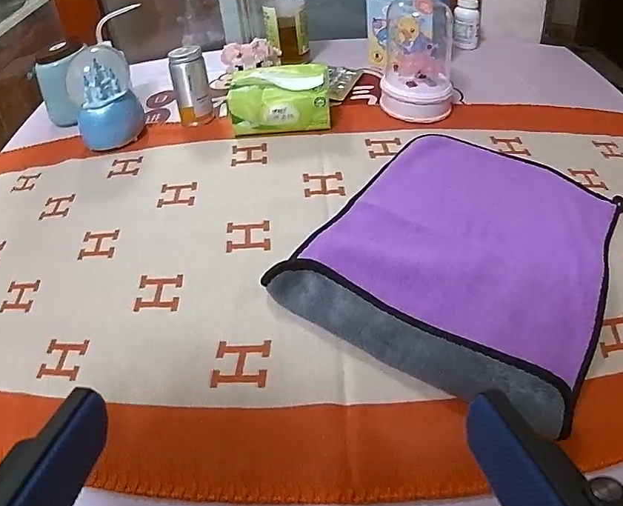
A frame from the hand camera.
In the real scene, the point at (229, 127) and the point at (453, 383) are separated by 467 millimeters, point to point.
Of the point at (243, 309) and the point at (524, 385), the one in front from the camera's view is the point at (524, 385).
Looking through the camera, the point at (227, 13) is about 855 millimeters away.
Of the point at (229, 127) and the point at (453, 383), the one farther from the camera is the point at (229, 127).
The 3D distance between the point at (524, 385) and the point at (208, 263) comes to 315 millimeters.
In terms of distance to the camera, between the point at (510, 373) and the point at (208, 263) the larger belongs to the point at (208, 263).
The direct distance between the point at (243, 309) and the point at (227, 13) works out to 726 millimeters.
